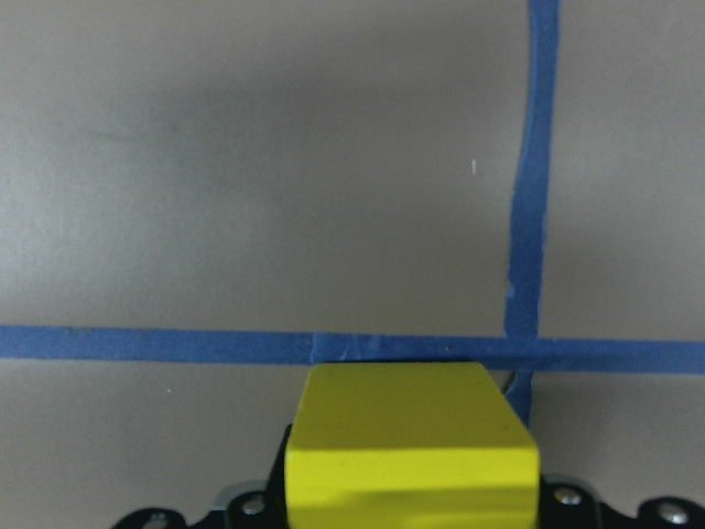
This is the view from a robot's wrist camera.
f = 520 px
Question: Find the distance between the spot at column 306, row 258 and the camera. In cm, please. Format: JSON
Answer: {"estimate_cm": 15}

Question: If you measured straight from the spot at column 390, row 389 to the spot at column 639, row 364 with a ruler, what would you get? In cm, please. Format: JSON
Answer: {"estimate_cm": 8}

Question: How far would I have to move to get from the spot at column 408, row 367 to the spot at column 22, row 225 in a straight line? In cm, please. Format: JSON
Answer: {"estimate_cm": 12}

Question: Has the spot at column 639, row 364 got more than 35 centimeters of space between it and the camera? Format: JSON
Answer: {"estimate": false}

Question: Determine whether the spot at column 408, row 367 is located at a distance greater than 30 centimeters from the camera. Format: JSON
Answer: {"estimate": false}

Question: Let me know the depth of the spot at column 22, row 225. In cm, please. Format: JSON
Answer: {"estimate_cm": 15}

Question: Check whether the spot at column 390, row 389 lies at a greater depth than the spot at column 226, row 475. Format: JSON
Answer: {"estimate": false}

